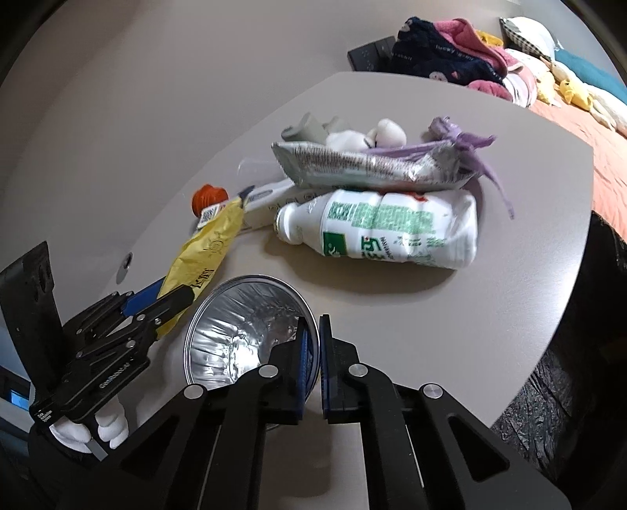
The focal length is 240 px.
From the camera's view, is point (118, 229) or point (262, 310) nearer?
point (262, 310)

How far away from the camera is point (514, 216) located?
0.13m

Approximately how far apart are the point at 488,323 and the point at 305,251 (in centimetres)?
14.5

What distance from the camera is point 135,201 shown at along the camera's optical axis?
0.33 m

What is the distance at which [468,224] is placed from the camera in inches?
4.14

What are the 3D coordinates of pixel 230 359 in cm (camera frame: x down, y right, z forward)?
(5.9, -5.3, 13.5)

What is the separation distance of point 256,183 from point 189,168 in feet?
0.63

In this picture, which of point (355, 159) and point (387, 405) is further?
point (355, 159)

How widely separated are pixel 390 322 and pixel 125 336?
0.17 metres

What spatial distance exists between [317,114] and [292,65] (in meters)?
0.16

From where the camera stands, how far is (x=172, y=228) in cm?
31.4

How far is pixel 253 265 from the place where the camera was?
207 mm

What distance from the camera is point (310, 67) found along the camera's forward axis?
1.182 feet

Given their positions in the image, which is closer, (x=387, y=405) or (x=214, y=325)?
(x=387, y=405)

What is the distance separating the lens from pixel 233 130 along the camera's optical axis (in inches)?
14.50

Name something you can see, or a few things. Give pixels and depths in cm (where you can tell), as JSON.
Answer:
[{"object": "foil cup", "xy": [243, 334], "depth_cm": 14.0}, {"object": "black bag", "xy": [549, 392]}, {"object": "silver pouch", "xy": [368, 165], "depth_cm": 13.9}]

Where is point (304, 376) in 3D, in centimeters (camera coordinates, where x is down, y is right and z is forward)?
(4.0, -0.4, 7.9)

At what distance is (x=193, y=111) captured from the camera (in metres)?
0.30
